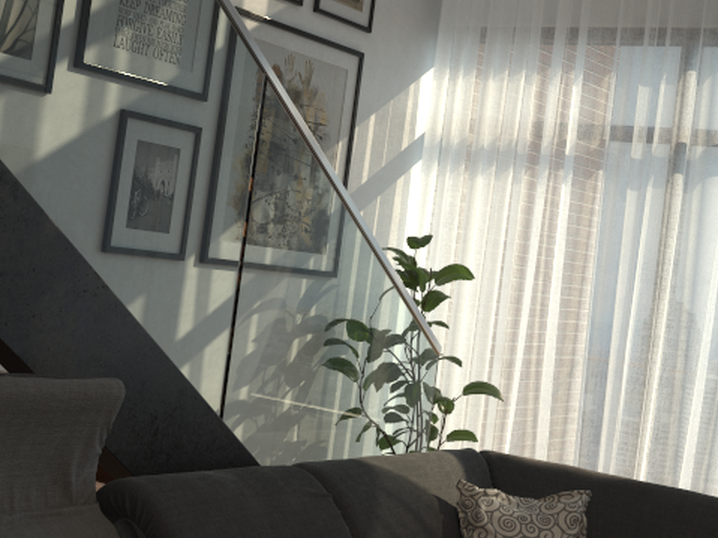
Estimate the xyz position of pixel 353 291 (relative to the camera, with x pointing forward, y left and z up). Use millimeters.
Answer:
(3913, 16, -65)

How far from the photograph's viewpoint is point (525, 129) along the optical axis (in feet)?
19.0

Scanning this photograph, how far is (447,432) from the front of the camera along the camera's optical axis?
235 inches

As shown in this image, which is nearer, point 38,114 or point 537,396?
point 38,114

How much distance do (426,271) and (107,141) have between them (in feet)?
9.45

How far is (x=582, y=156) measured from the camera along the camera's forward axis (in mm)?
5672

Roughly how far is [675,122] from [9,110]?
3376 millimetres

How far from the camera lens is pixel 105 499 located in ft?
9.67

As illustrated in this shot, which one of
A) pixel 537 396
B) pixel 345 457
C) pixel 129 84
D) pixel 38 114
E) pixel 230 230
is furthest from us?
pixel 537 396

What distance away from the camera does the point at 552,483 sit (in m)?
3.97

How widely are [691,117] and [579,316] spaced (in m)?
1.00

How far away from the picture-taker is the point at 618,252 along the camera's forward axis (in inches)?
223

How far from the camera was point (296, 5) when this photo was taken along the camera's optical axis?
538 cm

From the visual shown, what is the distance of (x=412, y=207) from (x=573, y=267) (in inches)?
36.2

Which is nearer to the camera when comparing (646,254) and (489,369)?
(646,254)

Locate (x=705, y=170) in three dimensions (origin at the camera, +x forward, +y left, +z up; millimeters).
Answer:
(5466, -1442, 411)

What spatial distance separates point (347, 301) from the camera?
12.8 ft

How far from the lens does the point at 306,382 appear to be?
3.77 meters

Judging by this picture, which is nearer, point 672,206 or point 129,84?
point 129,84

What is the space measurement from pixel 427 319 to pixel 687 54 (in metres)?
1.65

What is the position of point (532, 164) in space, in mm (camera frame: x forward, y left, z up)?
(5926, -781, 471)

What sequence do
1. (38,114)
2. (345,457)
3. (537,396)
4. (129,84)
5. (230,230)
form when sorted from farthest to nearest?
(537,396)
(345,457)
(230,230)
(129,84)
(38,114)

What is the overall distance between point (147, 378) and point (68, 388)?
0.42m
